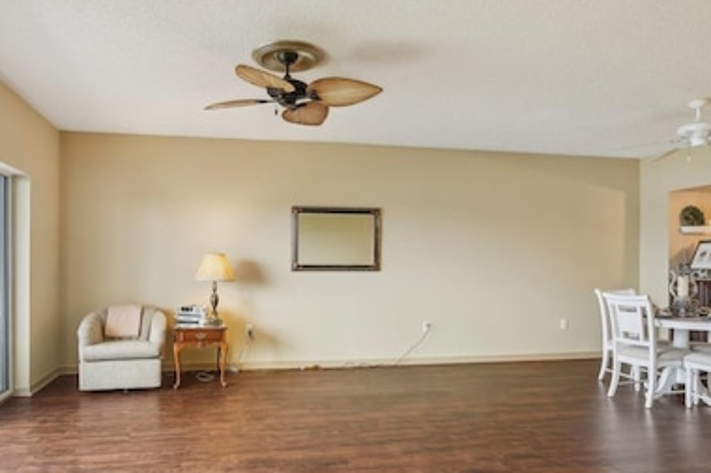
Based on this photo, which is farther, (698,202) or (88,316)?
(698,202)

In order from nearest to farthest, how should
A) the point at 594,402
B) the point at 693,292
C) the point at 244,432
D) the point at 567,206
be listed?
the point at 244,432 < the point at 594,402 < the point at 693,292 < the point at 567,206

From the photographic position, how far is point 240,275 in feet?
17.9

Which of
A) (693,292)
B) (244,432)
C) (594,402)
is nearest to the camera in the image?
(244,432)

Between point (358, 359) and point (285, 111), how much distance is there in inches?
132

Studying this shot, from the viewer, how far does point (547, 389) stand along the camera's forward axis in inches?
191

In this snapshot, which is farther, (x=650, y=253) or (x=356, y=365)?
(x=650, y=253)

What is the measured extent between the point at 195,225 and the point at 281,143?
1.38m

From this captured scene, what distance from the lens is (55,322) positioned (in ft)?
15.7

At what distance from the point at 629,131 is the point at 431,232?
7.48ft

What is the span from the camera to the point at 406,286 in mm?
5997

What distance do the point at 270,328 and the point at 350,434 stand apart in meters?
2.32

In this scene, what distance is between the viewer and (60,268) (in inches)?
195

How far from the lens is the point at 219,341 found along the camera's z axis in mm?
4827

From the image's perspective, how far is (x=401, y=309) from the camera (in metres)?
5.96

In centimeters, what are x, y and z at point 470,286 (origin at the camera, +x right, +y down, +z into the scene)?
(139, 65, 624)

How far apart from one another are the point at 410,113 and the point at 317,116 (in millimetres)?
1541

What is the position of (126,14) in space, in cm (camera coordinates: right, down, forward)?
(-131, -125, 272)

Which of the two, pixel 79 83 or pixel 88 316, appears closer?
pixel 79 83

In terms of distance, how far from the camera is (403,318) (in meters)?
5.95

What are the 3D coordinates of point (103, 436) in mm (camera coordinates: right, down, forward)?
(-1751, 1391, 3129)

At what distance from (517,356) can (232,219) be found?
3924 mm

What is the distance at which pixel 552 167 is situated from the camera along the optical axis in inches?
263
